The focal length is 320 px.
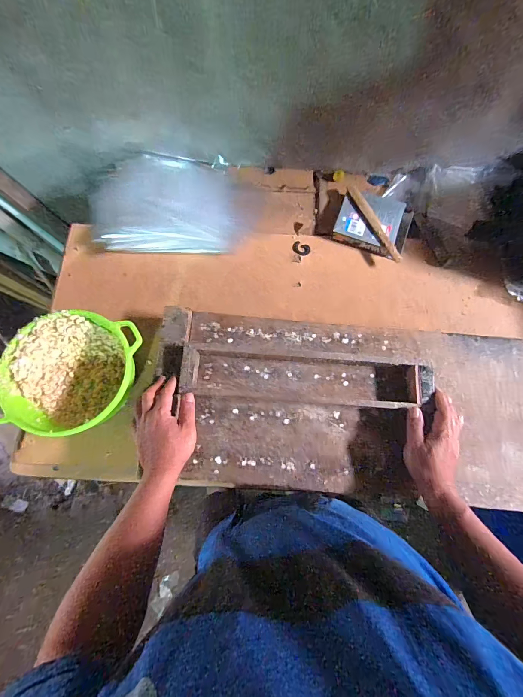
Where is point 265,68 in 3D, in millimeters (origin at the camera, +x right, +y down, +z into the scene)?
(7, -500, 564)

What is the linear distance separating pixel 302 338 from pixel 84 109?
0.657m

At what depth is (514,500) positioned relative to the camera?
51.7 cm

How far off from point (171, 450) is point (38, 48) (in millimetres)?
741

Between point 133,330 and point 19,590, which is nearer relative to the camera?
point 133,330

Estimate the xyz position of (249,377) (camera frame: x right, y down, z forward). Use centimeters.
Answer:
(-2.2, 5.2, 56.9)

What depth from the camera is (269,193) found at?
29.52 inches

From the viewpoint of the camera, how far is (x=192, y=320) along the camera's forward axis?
1.945ft

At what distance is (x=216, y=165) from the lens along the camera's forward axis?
76.2 centimetres

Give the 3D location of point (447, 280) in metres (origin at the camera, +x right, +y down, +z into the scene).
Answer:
(0.405, -0.147, 0.687)

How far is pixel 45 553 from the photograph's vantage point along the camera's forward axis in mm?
1368

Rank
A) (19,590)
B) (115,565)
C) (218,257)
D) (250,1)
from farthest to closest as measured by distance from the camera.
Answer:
(19,590)
(218,257)
(250,1)
(115,565)

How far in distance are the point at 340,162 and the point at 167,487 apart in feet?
2.563

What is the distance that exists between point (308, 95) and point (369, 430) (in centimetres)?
64.8

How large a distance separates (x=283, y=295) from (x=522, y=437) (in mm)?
503

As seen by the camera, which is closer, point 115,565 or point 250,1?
point 115,565

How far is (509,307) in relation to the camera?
26.28 inches

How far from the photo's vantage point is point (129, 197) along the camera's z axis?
67.9cm

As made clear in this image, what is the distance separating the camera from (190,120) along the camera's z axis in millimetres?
687

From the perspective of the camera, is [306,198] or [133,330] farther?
[306,198]

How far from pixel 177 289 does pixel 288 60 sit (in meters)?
0.458

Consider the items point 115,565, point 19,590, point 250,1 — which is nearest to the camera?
point 115,565

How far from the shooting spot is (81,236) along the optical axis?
2.220ft
